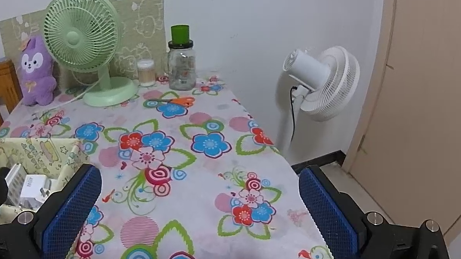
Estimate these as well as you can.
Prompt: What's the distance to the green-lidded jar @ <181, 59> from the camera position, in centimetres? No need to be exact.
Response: That's 66 cm.

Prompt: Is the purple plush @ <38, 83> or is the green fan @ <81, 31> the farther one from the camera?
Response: Looks like the purple plush.

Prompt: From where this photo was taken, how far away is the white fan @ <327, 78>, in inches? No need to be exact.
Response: Looks like 29 in.

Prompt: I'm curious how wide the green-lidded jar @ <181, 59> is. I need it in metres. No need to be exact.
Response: That'd be about 0.08 m.

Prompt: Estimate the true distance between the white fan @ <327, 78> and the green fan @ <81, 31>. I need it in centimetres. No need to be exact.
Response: That's roughly 76 cm.

